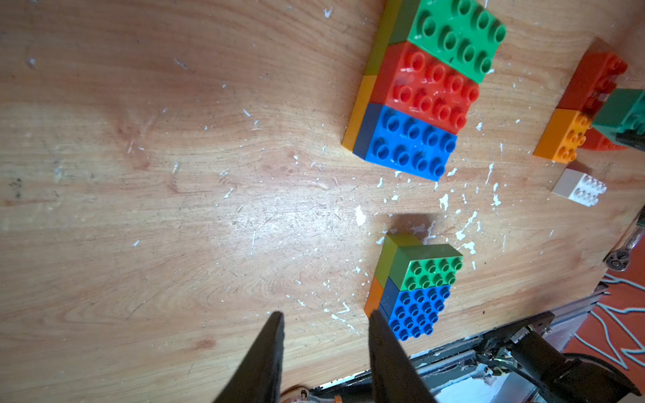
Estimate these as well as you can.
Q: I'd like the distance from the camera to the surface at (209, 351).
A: Approximately 20.7 centimeters.
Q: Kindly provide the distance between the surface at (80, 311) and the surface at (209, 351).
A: roughly 10.1 centimeters
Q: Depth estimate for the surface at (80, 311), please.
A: Its depth is about 15.5 centimeters.
